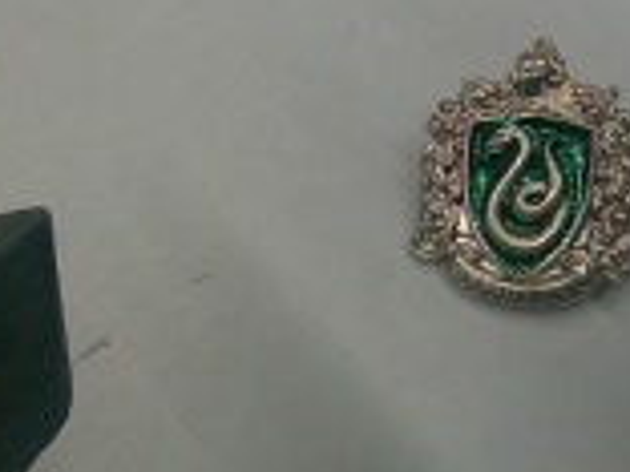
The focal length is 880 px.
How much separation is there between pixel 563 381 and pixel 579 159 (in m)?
0.032

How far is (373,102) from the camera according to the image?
0.146 meters

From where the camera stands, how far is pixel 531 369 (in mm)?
125

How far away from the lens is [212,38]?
6.14 inches

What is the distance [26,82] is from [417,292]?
79 mm

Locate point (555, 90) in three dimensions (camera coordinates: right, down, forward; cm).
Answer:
(3.6, -2.2, 12.6)

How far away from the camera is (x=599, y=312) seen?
4.99 inches

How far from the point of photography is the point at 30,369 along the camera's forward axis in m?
0.088

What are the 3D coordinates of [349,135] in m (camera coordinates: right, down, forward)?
(0.006, -0.017, 0.144)

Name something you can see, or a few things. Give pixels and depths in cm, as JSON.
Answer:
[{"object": "little crest badge", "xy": [527, 183], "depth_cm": 12.5}]

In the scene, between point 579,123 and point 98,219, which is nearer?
point 579,123

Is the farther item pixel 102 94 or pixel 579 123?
pixel 102 94

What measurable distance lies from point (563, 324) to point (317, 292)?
3.7 centimetres

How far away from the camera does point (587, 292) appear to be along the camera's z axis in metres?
0.127

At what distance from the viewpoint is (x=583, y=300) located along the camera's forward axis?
12.8cm

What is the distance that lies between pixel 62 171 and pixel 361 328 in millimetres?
57

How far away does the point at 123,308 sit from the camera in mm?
139
